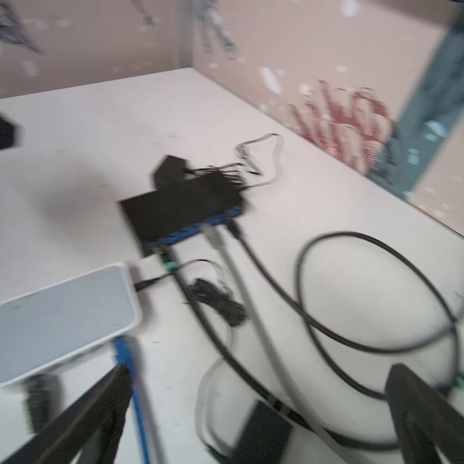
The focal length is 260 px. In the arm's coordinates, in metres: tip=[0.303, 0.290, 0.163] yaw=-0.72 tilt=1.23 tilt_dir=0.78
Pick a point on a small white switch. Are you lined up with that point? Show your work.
Small white switch: at (63, 321)
Going straight down, the gripper lands at: (220, 439)
Error right in the picture ≈ -0.140 m
Error up in the picture ≈ 0.070 m
Picture right, in the arm's axes = (cos(yaw), sin(yaw)) = (cos(-0.72), sin(-0.72)) = (0.752, -0.659)
Picture up, in the arm's axes = (-sin(yaw), cos(yaw)) = (0.659, 0.752)
Move = error right * picture right + error up * picture up = -0.140 * (0.752, -0.659) + 0.070 * (0.659, 0.752) = (-0.059, 0.145) m
Goal = tip + move = (0.303, 0.290) + (-0.059, 0.145) = (0.244, 0.435) m
Length of the move = sqrt((-0.059)^2 + 0.145^2) = 0.157 m
Lined up (within 0.02 m)? 0.157 >= 0.02, so no
